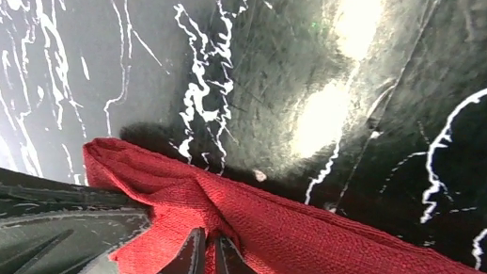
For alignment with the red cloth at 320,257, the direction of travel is right.
